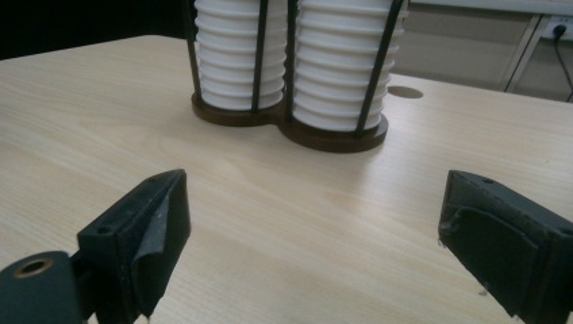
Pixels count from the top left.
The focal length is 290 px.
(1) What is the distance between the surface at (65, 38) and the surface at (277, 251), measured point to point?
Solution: ~54.7 inches
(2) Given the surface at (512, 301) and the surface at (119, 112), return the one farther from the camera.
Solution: The surface at (119, 112)
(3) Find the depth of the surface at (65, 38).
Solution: ~44.4 inches
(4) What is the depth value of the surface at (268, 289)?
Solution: ~5.6 inches
